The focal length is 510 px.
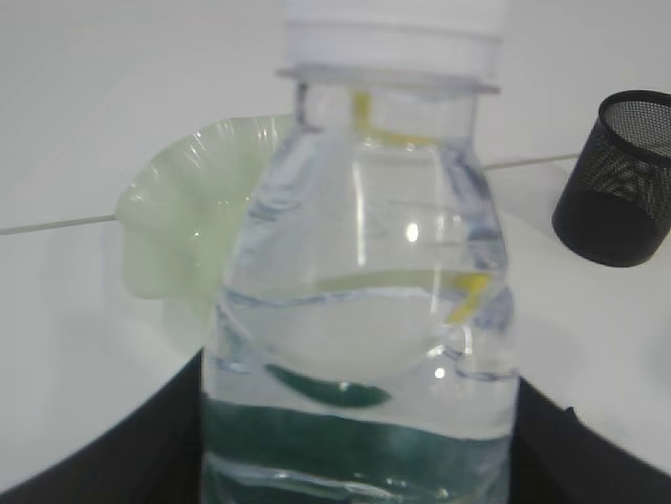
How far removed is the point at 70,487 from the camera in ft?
0.211

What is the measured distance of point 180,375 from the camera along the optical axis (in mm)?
98

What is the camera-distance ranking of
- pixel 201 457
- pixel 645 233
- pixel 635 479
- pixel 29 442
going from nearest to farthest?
pixel 635 479, pixel 201 457, pixel 29 442, pixel 645 233

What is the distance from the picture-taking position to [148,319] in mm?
354

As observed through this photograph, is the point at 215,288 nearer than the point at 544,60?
Yes

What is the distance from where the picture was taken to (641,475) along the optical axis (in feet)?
0.220

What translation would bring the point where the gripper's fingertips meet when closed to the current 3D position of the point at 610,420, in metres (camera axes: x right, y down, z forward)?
(0.160, 0.078, 0.187)

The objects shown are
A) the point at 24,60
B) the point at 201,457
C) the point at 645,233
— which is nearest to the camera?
the point at 201,457

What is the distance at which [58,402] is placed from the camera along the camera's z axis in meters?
0.312

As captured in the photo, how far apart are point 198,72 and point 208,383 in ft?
1.789

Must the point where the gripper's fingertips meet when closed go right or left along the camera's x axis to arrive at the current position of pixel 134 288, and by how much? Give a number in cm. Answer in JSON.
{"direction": "left", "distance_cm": 12.3}

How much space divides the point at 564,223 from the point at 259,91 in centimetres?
33.4

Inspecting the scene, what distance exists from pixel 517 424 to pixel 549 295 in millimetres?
317

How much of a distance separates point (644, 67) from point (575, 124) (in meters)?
0.163

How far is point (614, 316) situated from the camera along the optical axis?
0.360 m

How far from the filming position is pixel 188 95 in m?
0.549

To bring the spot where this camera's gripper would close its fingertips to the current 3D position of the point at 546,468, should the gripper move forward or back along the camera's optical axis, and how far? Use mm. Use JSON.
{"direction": "back", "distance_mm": 52}

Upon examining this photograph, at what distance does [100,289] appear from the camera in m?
0.373

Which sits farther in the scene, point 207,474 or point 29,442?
point 29,442

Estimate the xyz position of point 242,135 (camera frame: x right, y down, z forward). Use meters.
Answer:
(-0.076, -0.080, 0.420)

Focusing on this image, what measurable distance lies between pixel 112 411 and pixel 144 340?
1.91 inches

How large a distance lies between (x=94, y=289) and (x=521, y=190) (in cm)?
35.2

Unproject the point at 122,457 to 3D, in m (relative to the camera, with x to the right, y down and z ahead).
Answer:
(-0.030, 0.031, 0.072)

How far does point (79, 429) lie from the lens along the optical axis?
0.987 ft

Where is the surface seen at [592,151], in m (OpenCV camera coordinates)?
(0.176, -0.057, 0.357)

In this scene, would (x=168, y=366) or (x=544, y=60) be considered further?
(x=544, y=60)

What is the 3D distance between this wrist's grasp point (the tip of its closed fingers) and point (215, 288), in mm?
267
